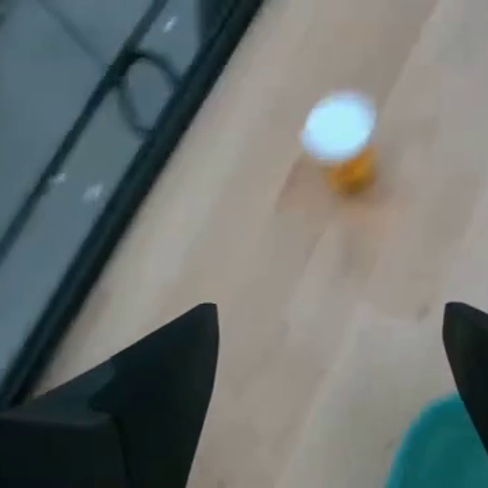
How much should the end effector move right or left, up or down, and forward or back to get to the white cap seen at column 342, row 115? 20mm right, 39mm up and 195mm forward from the fingertips.
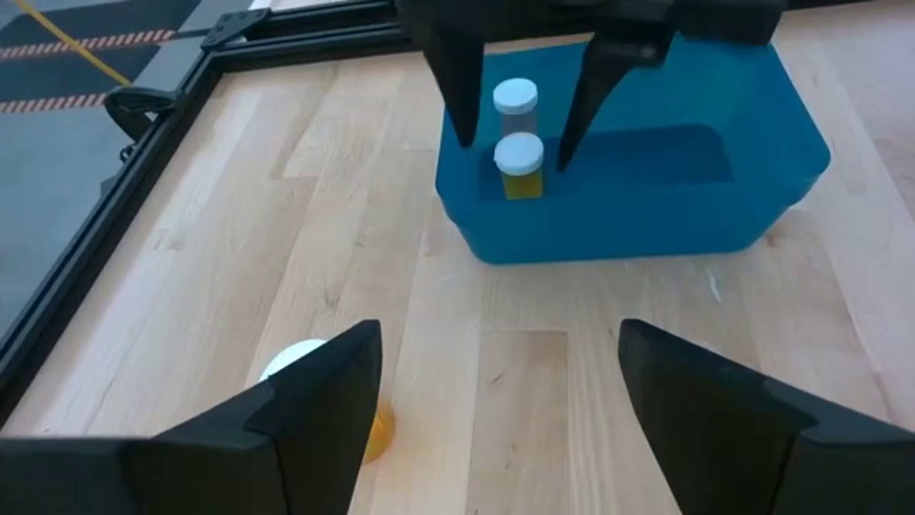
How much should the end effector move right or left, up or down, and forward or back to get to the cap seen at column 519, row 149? 21mm right, 27mm up and 160mm forward from the fingertips.
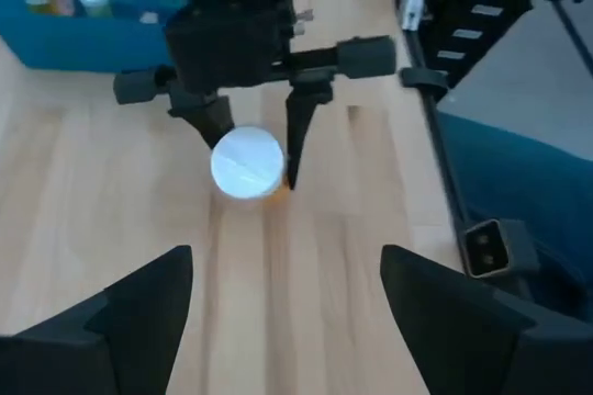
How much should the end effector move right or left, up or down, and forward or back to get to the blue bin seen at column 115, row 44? 141mm left, 80mm up and 259mm forward from the fingertips.
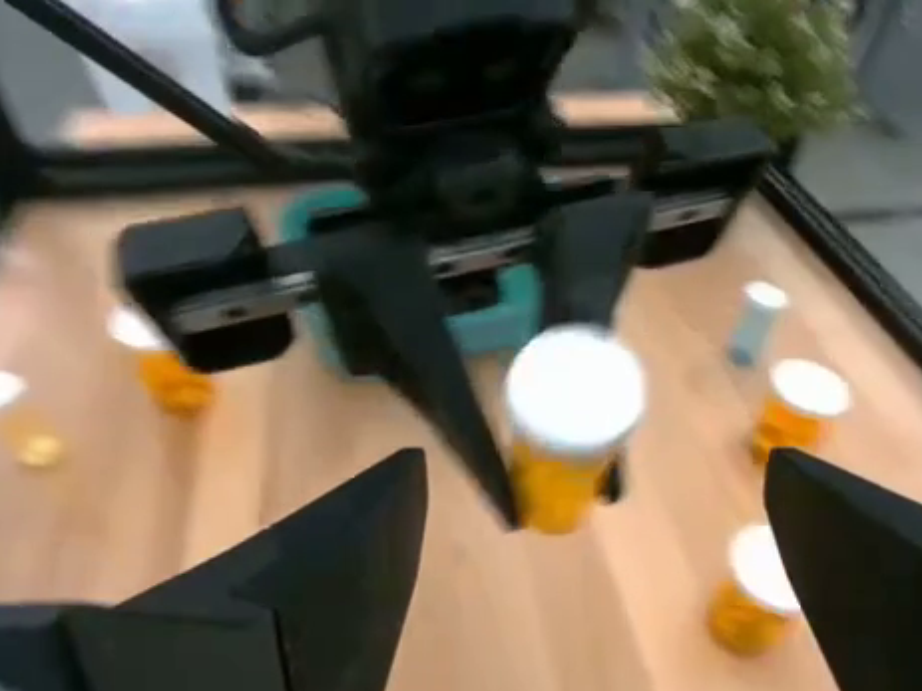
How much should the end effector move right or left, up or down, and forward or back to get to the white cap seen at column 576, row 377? 2mm left, 8mm up and 21mm forward from the fingertips.
